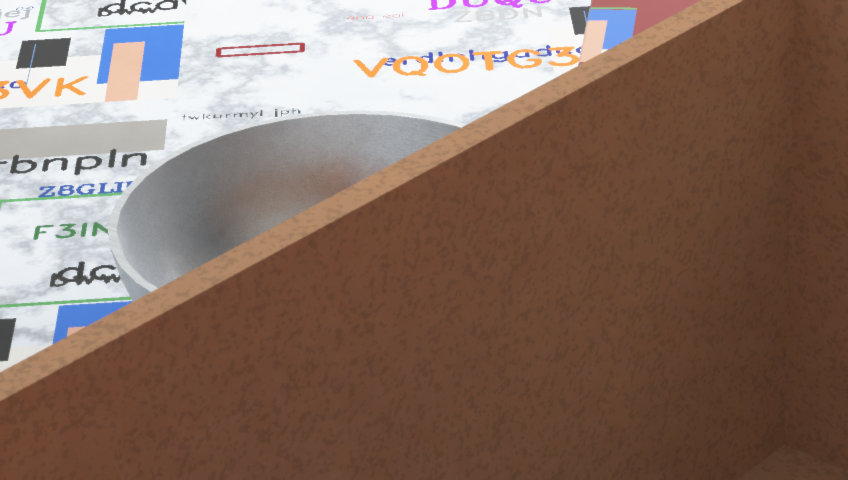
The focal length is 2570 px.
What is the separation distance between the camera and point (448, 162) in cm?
66.4

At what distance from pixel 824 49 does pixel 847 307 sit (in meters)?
0.09

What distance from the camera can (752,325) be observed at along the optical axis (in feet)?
2.62

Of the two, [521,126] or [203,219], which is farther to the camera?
[203,219]

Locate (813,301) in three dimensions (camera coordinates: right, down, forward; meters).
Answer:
(0.122, 0.019, 0.804)

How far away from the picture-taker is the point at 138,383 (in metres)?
0.60

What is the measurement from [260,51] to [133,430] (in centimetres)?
54.0

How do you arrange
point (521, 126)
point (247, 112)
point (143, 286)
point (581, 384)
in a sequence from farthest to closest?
point (247, 112)
point (143, 286)
point (581, 384)
point (521, 126)

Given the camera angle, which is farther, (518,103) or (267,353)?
(518,103)

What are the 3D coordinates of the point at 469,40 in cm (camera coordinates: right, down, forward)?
(2.0, -8.8, 113.1)

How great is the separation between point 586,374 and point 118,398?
184 millimetres

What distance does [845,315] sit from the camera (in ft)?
2.61

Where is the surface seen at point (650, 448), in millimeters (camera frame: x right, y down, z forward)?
(69, 63, 778)

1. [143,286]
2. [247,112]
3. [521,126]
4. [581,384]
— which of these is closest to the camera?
[521,126]

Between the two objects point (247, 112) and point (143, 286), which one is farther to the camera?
point (247, 112)

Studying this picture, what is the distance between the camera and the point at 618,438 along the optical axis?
76.3 cm

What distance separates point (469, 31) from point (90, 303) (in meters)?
0.27

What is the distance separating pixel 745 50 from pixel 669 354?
0.09 meters

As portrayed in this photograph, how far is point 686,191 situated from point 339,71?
382 millimetres

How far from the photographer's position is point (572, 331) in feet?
2.39

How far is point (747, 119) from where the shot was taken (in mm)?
762

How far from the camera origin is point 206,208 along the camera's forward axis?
36.48 inches

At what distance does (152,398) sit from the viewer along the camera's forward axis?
0.61 m
